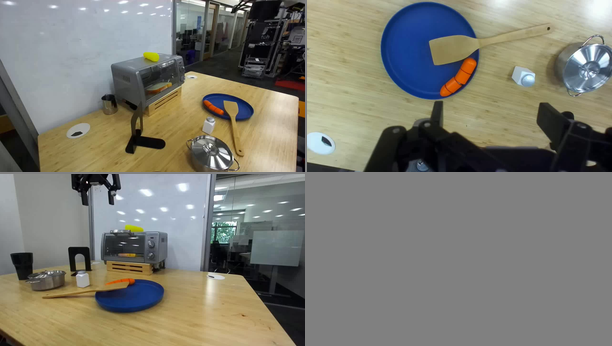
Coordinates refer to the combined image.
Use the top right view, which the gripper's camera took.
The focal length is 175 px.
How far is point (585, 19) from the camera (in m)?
0.42
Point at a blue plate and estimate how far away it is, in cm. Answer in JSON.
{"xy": [409, 55], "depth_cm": 45.7}
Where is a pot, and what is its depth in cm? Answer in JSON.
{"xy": [583, 68], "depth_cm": 41.2}
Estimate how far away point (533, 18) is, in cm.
42.2
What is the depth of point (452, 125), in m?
0.56
